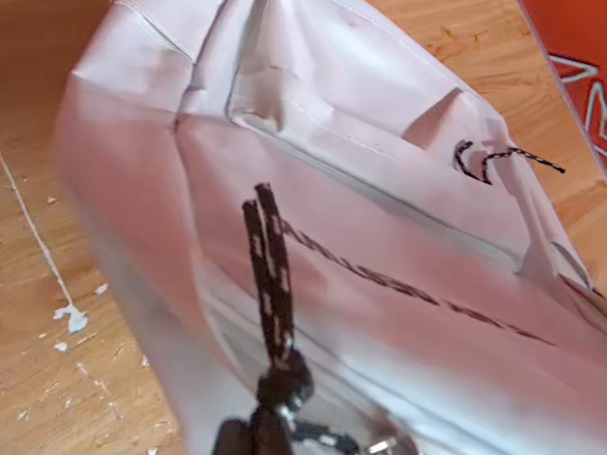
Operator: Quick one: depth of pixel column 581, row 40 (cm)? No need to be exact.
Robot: 68 cm
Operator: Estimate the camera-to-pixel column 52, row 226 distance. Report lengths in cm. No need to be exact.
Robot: 30 cm
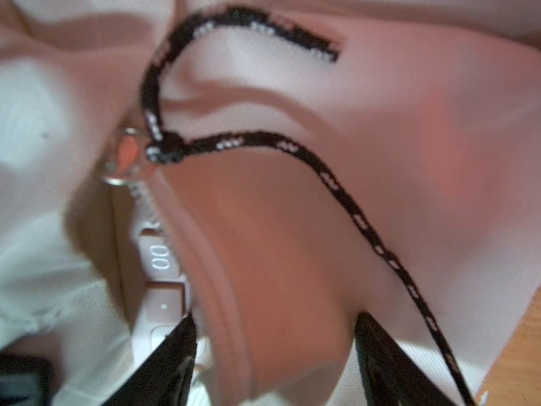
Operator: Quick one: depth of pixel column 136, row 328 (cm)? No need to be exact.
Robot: 10 cm
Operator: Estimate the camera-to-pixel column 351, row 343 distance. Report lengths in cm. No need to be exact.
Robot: 9 cm
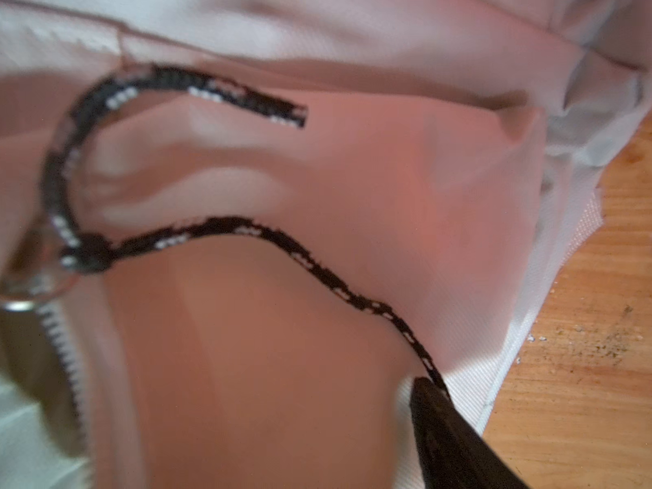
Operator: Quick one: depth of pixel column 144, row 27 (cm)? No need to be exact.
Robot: 7 cm
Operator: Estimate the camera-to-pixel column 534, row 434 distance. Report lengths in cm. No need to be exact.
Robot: 17 cm
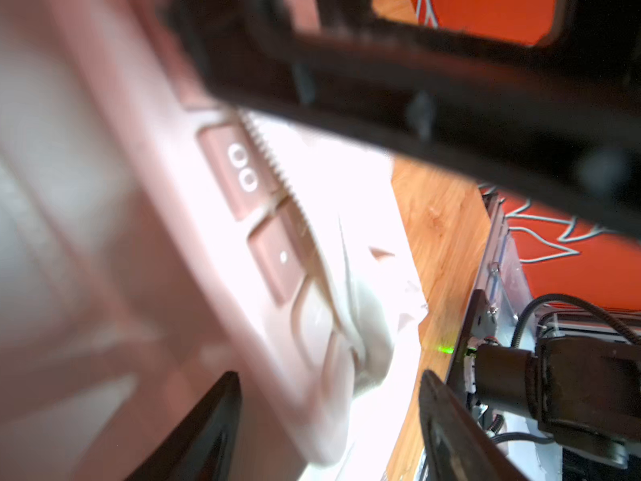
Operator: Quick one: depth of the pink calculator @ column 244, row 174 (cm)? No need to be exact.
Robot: 6 cm
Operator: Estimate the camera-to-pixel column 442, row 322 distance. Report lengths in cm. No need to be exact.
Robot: 30 cm
